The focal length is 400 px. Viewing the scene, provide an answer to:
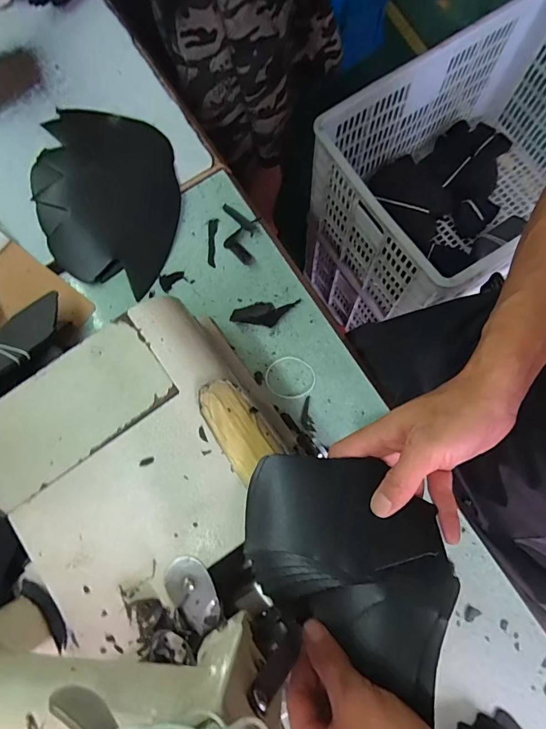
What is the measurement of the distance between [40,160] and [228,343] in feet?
1.19

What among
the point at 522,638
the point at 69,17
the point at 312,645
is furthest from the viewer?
the point at 69,17

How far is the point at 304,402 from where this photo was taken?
1.588 ft

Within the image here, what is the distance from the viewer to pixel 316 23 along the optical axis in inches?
32.51

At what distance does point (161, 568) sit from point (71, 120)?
0.59 m

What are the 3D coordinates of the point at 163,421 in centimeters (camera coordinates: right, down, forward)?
(-9.4, 5.0, 34.3)

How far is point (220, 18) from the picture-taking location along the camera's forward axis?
607 mm

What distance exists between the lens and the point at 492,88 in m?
0.96

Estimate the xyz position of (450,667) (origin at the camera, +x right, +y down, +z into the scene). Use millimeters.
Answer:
(188, 324, 413)

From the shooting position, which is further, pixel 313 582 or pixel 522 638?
pixel 522 638

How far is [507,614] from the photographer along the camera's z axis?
0.42 metres

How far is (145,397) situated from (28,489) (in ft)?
0.40

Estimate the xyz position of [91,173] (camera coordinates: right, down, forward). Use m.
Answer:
(-0.234, -0.241, 0.534)

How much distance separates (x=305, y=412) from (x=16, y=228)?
1.447ft

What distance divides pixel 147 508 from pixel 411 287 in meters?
0.65

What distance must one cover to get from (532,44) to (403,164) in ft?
1.03

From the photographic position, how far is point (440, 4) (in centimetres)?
168.2

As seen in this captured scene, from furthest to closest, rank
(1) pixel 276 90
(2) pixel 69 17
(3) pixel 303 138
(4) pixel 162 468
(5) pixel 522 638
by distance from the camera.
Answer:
(3) pixel 303 138, (1) pixel 276 90, (2) pixel 69 17, (5) pixel 522 638, (4) pixel 162 468

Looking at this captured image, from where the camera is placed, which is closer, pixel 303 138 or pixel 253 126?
pixel 253 126

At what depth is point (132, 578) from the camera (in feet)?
1.04

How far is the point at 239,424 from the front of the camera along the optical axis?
0.34m

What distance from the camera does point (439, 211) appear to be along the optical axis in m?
1.01

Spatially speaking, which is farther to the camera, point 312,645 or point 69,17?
point 69,17
